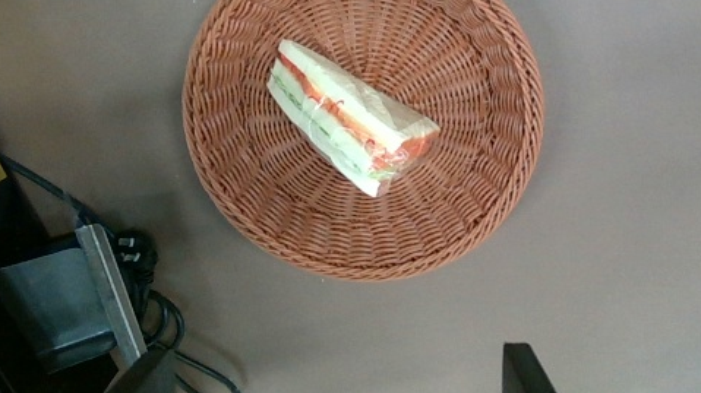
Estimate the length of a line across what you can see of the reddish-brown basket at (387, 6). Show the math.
Physical size ≈ 28.7 cm
Edge pixels: (185, 108), (542, 108)
Apparent size = 542 - 185 = 357 px
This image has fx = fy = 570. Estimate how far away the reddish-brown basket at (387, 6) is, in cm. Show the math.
Distance from the camera = focal length * physical size / apparent size = 570 * 28.7 / 357 = 45.8 cm
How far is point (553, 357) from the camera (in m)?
0.606
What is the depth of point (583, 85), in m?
0.509
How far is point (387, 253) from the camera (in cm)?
51.6
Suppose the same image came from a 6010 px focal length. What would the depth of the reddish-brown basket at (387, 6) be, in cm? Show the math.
Distance from the camera = focal length * physical size / apparent size = 6010 * 28.7 / 357 = 483.2 cm
